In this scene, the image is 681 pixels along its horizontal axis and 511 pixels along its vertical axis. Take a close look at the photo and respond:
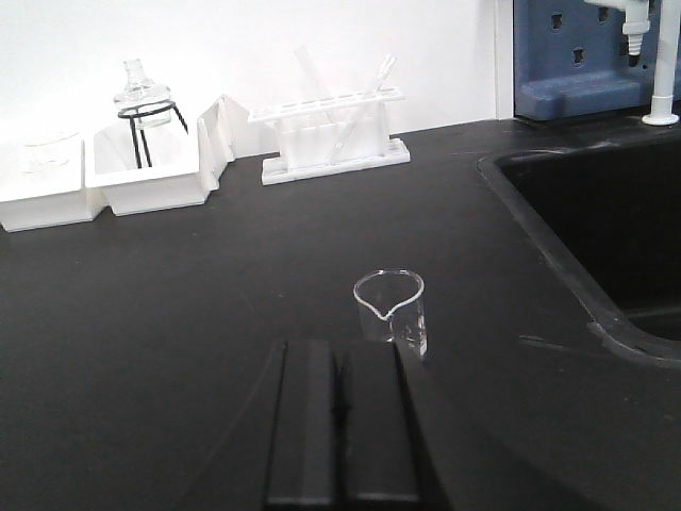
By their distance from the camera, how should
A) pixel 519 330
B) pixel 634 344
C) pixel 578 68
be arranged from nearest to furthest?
pixel 634 344 → pixel 519 330 → pixel 578 68

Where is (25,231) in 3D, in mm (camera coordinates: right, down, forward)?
(-435, -4, 734)

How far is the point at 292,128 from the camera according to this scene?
74.2cm

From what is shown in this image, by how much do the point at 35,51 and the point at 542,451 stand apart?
89.8 centimetres

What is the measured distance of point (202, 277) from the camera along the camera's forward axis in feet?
1.700

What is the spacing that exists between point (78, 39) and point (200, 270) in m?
0.519

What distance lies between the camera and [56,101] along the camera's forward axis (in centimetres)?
86.5

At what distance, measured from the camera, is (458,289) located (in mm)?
417

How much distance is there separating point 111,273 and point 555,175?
0.554 m

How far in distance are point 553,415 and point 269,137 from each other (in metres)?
0.700

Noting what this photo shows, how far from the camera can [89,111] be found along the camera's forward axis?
2.866 ft

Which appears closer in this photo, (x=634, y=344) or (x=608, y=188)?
(x=634, y=344)

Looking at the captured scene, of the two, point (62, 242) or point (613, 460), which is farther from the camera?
point (62, 242)

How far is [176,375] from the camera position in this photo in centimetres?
38.0

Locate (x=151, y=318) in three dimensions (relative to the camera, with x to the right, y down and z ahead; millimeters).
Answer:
(-164, 74, 461)

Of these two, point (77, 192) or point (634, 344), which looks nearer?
point (634, 344)

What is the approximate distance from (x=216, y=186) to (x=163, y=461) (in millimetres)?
504

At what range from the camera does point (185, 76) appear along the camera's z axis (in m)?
0.848

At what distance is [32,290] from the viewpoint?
22.03 inches

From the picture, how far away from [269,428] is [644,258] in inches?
30.72

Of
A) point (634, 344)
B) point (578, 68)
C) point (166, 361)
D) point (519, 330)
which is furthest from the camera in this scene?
point (578, 68)

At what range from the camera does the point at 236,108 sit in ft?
2.860

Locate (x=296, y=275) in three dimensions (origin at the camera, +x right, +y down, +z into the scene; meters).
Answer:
(-0.040, 0.038, 0.490)
